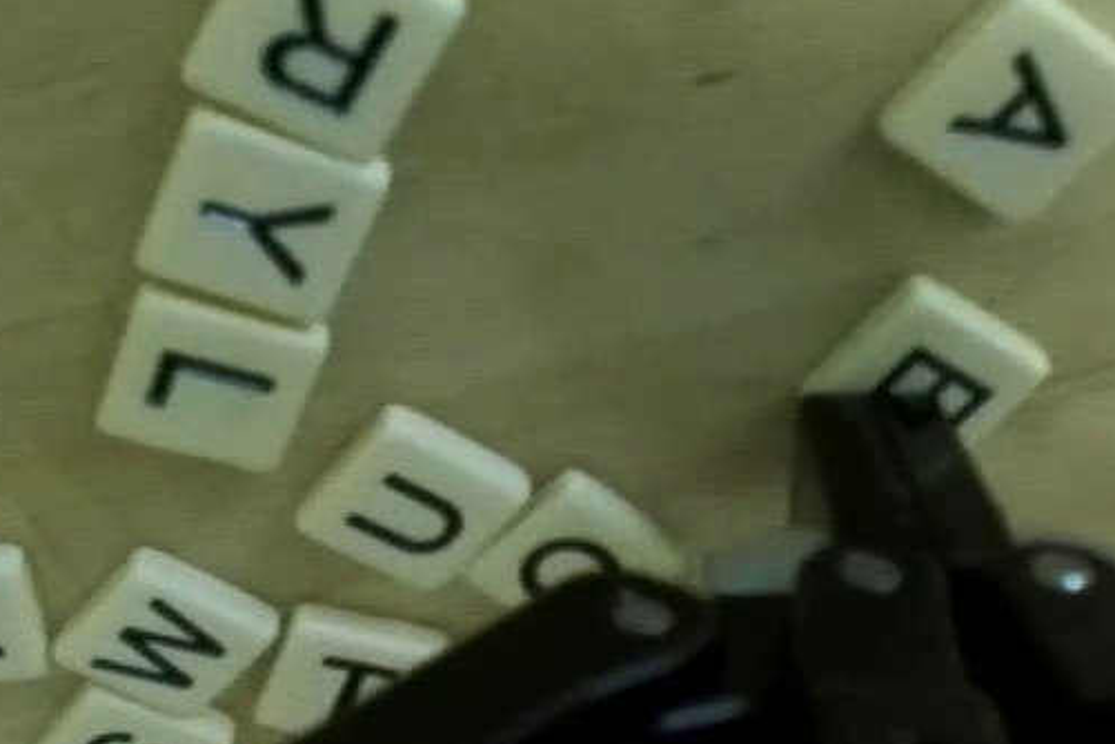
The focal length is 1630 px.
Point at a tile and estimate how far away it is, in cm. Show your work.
Pixel: (1033, 90)
Edge pixels: (948, 181), (1096, 27)
Span in the image = sqrt((1096 - 948)^2 + (181 - 27)^2) = 214 px
Actual span ≈ 1.9 cm
Depth = focal length * actual span / span in the image = 1630 * 1.9 / 214 = 14.5 cm
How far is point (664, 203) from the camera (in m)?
0.157
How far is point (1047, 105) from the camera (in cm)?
15.0
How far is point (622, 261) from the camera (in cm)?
16.1
